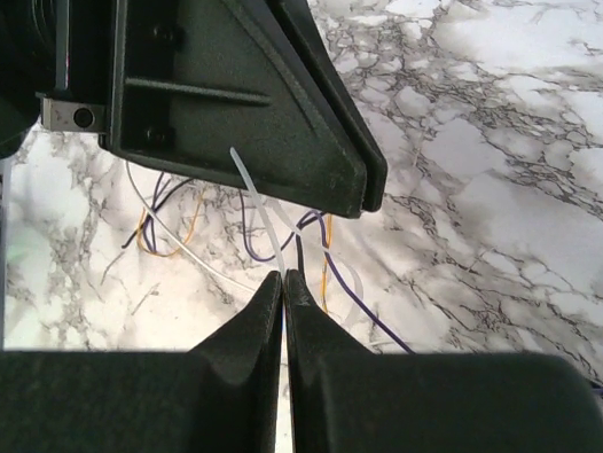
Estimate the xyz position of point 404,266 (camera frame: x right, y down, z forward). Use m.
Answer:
(0.061, 0.024, 0.268)

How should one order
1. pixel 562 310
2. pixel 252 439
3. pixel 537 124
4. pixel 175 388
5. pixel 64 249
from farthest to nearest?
pixel 64 249 → pixel 537 124 → pixel 562 310 → pixel 252 439 → pixel 175 388

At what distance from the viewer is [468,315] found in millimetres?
237

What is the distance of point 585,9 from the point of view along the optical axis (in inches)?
13.85

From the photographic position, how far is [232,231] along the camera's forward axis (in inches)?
13.09

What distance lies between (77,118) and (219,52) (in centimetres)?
5.0

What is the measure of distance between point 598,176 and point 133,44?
0.848ft

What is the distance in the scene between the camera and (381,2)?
1.521 feet

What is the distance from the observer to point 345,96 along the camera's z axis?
11.3 cm

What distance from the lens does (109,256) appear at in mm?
362

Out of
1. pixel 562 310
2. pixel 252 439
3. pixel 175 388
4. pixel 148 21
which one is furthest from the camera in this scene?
pixel 562 310

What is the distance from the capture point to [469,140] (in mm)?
310

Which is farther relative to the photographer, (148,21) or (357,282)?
(357,282)

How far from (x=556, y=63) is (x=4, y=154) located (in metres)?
0.364

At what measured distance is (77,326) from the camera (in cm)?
32.6

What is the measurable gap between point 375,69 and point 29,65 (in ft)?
0.903

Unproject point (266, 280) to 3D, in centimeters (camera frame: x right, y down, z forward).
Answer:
(-1.1, 1.6, 13.6)

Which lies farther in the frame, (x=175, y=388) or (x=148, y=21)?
(x=148, y=21)

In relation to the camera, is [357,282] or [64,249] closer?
[357,282]

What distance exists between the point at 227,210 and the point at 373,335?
15.7 cm

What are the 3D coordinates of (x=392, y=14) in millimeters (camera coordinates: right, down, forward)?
(90, -209, 444)

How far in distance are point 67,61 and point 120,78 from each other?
0.78 inches

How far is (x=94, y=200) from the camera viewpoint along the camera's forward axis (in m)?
0.419
